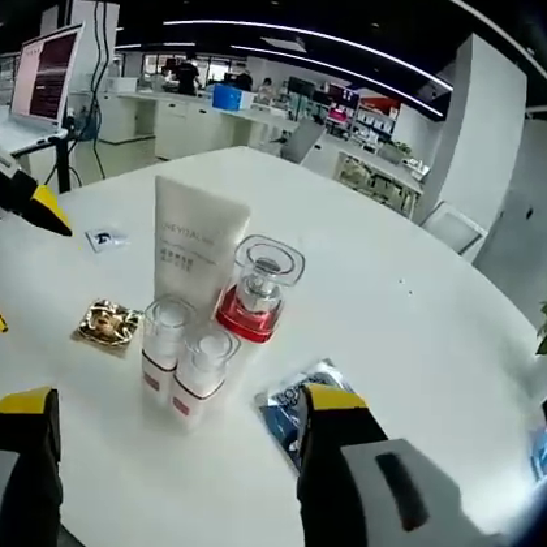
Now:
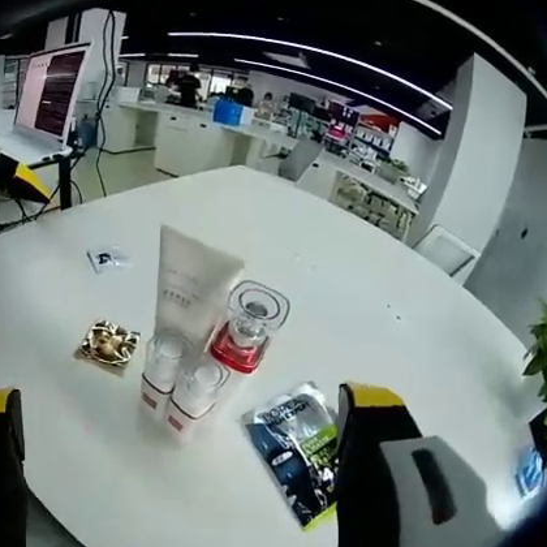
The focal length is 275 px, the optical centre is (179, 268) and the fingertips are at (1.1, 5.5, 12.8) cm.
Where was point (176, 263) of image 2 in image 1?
[174, 217]
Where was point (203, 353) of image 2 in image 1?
[210, 321]
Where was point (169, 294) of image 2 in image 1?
[168, 255]
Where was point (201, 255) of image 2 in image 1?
[202, 206]
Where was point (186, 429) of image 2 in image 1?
[193, 412]
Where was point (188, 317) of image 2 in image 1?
[190, 279]
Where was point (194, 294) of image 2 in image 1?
[196, 252]
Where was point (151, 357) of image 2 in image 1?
[151, 328]
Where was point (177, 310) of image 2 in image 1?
[178, 272]
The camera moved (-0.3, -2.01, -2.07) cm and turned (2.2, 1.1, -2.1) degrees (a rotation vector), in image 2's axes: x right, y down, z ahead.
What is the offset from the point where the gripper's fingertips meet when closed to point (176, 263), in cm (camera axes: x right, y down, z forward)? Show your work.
In image 1: (174, 217)
Lens distortion: small
Corrected for the turn = (174, 217) rotated by (-2.2, -1.1, 2.1) degrees = (170, 228)
Shift in y = 228 − 263 = -35 px
Pixels from centre = 228 − 268 = -40 px
Depth = (focal length × move down − pixels from centre × move ahead) ÷ shift = (275 × (-2.01) − (-40) × (-2.07)) ÷ (-35) = (-552.75 − 82.8) ÷ (-35) = -635.55 ÷ (-35) = 18.2 cm
Right of the camera = (x − centre x) × depth ÷ focal length = (176 − 179) × 18.2 ÷ 275 = -0.2 cm
Down from the camera = (y − centre y) × depth ÷ focal length = (263 − 268) × 18.2 ÷ 275 = -0.3 cm
Offset = (right, down, depth) − fingertips = (-0.2, -0.3, 18.2) − (1.1, 5.5, 12.8) = (-1.3, -5.8, 5.4) cm
Between the fingers? no
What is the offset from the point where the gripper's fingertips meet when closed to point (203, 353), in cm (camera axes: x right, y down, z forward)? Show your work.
In image 1: (210, 321)
Lens distortion: too large to triangulate
Depth ≈ 18.3 cm
Right of the camera ≈ 1.6 cm
Down from the camera ≈ 5.9 cm
Offset = (right, down, depth) − fingertips = (1.6, 5.9, 18.3) − (1.1, 5.5, 12.8) = (0.5, 0.4, 5.5) cm
Between the fingers? no
